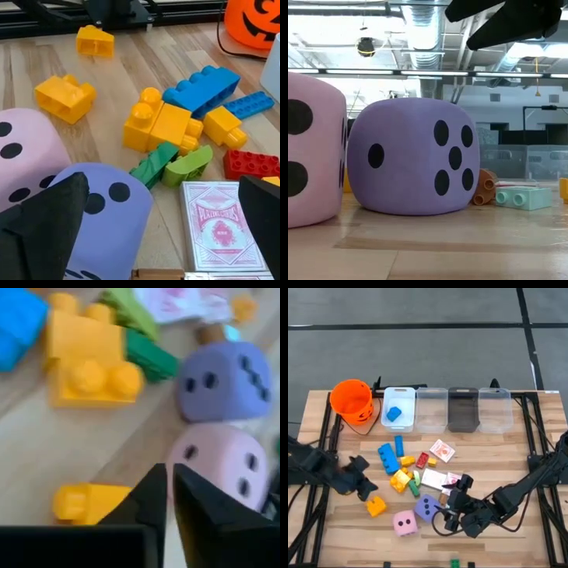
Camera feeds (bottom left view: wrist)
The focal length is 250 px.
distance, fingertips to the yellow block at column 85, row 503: 106 mm
